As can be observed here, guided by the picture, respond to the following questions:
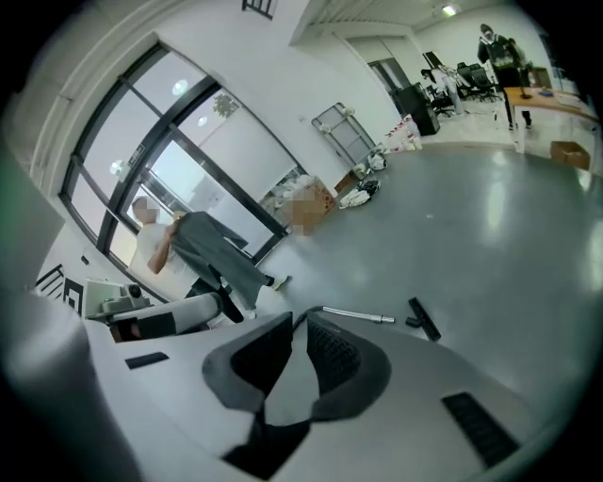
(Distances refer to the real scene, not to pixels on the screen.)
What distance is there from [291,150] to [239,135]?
0.777 m

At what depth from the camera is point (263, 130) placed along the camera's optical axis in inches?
67.37

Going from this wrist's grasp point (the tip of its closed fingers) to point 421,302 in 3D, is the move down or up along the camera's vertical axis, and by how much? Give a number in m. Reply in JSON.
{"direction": "down", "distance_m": 0.254}

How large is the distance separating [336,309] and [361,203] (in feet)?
3.784

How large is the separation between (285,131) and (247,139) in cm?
56.5

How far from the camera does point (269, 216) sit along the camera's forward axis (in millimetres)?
2135

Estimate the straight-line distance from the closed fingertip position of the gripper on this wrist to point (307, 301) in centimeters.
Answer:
113.8

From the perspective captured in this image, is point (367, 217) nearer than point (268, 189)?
Yes

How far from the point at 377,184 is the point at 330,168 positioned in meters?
0.750

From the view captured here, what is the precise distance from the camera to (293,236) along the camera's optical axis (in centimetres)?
215.5

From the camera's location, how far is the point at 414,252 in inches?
31.45

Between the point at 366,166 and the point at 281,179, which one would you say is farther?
the point at 281,179

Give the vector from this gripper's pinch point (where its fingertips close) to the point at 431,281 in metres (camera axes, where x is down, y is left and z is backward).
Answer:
(0.153, -0.740, -0.511)

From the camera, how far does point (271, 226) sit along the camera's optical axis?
221.8cm

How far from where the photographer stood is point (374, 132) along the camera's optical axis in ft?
6.032

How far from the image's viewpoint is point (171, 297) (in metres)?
2.083

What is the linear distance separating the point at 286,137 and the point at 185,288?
2953 mm

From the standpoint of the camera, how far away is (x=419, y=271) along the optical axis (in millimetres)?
704

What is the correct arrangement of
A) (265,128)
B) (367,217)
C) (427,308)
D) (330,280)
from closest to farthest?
(427,308)
(330,280)
(367,217)
(265,128)

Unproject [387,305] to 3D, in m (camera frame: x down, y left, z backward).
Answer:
(0.353, -0.511, -0.725)

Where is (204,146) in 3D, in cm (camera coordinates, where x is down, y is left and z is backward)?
(-137.8, 132.3, -155.5)

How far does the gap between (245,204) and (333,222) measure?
127.0 centimetres

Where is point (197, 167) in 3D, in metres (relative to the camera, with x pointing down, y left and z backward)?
(-1.080, 1.417, -1.597)

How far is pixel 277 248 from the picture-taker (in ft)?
7.415

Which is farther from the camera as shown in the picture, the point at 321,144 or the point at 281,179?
the point at 281,179

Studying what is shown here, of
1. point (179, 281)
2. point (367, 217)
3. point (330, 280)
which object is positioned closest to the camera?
point (330, 280)

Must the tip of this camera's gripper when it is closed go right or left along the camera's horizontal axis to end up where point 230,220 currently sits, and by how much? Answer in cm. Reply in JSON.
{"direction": "left", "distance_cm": 103.0}
